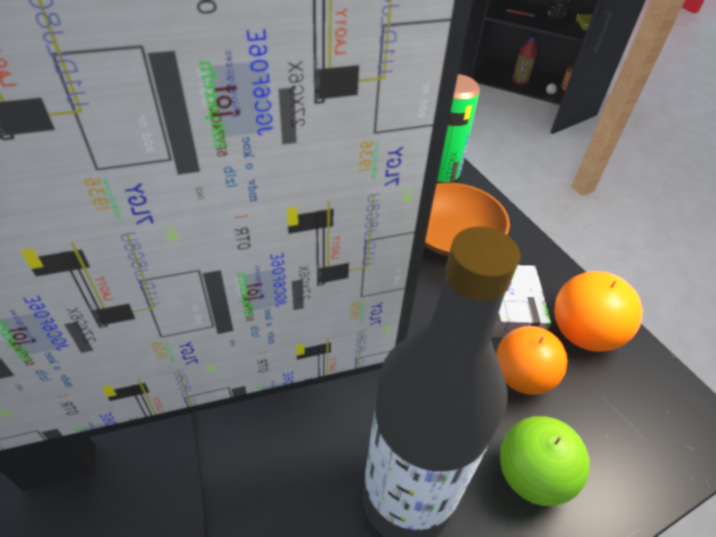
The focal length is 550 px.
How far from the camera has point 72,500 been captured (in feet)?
1.44

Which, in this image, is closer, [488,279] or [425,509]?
[488,279]

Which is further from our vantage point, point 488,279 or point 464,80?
point 464,80

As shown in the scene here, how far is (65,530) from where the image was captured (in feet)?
1.39

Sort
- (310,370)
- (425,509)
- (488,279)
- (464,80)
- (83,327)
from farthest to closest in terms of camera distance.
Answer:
(464,80), (310,370), (425,509), (83,327), (488,279)

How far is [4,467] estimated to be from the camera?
0.41 meters

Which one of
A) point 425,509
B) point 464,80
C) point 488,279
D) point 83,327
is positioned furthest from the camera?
point 464,80

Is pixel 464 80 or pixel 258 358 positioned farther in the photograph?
pixel 464 80

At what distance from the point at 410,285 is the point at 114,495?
29.8 cm

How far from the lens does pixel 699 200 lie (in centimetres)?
196.4

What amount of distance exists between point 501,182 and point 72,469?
70.06 inches

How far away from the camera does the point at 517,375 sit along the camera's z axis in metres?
0.50

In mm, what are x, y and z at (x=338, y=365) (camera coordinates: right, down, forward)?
(-15, 74, 421)

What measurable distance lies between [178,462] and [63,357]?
18.0 cm

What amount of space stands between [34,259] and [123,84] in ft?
0.35

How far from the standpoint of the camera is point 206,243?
11.45 inches

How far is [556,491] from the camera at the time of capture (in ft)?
1.39

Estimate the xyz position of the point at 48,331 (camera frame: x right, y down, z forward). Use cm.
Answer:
(-17.2, 3.5, 30.5)

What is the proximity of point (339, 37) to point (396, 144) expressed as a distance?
0.07 metres

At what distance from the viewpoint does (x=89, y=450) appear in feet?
1.48

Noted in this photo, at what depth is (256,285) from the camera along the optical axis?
0.33 meters

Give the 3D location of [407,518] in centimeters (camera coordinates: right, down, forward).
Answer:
(3.6, 17.9, 39.3)

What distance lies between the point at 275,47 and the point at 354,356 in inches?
9.91
